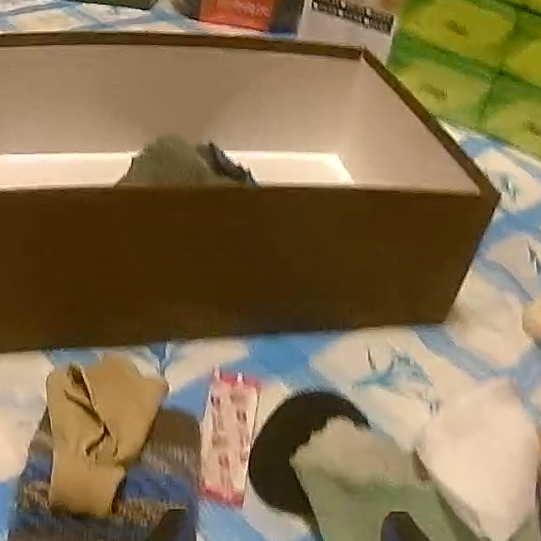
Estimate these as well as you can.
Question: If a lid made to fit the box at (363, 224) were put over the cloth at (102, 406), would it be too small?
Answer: no

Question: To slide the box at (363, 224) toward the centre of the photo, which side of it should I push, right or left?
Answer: right

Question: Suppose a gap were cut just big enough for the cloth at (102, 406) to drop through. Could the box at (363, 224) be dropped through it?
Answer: no

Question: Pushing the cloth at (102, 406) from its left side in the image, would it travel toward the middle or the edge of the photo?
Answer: the middle

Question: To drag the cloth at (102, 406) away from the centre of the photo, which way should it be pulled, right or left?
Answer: left

